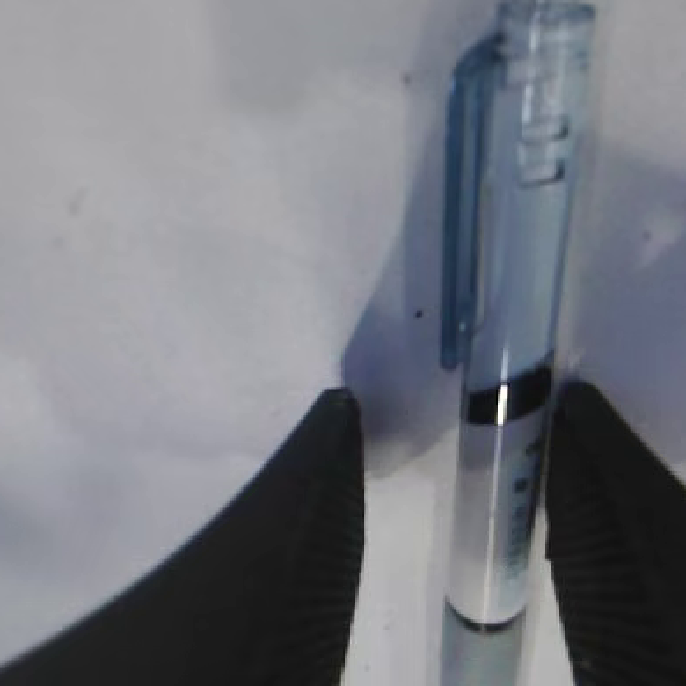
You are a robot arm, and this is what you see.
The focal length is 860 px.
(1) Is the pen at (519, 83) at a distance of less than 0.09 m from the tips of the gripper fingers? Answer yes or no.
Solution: yes
